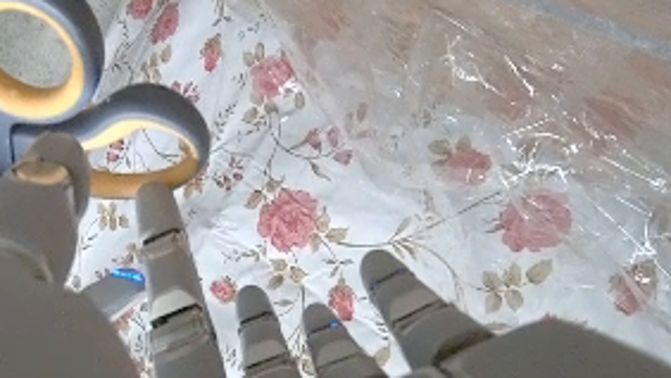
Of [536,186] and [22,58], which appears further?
[22,58]

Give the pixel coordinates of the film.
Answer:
(588, 198)

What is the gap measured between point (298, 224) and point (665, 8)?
0.457 meters

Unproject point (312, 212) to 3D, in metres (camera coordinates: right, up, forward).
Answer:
(-0.033, -0.030, 0.708)

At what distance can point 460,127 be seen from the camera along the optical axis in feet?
2.192

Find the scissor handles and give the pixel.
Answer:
(51, 79)

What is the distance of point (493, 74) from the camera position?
49.2 cm

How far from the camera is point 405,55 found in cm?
56.2

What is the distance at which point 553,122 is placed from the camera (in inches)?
19.94

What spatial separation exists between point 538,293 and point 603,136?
0.176 metres

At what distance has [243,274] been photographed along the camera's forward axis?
2.368 ft

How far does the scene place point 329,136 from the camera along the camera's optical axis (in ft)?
2.370

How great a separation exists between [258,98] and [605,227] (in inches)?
17.22

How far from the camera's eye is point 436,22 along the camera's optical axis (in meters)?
0.469

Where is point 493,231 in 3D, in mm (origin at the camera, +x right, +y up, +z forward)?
(159, -47, 629)

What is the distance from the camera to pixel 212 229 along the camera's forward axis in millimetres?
752

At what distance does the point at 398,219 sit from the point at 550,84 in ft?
0.825
